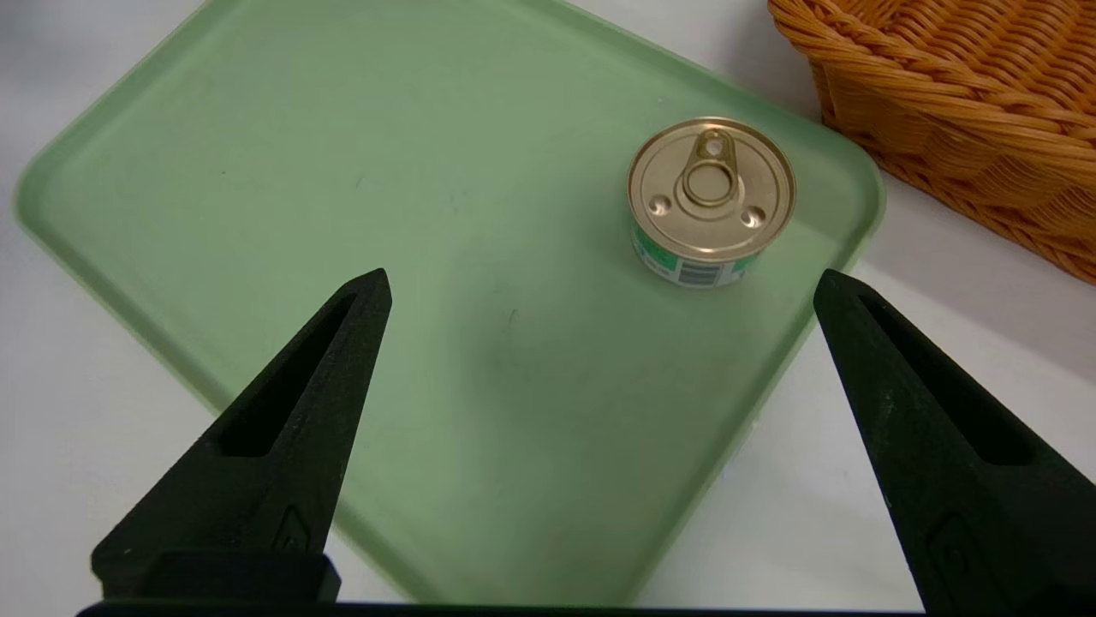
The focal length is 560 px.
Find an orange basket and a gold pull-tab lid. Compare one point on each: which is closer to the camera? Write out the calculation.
Orange basket: pixel (956, 78), depth ≈ 17.1 cm
Gold pull-tab lid: pixel (709, 172), depth ≈ 22.4 cm
Comparison: 17.1 < 22.4
Answer: orange basket
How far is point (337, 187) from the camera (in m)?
0.289
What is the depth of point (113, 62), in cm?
34.0
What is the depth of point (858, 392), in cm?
10.0
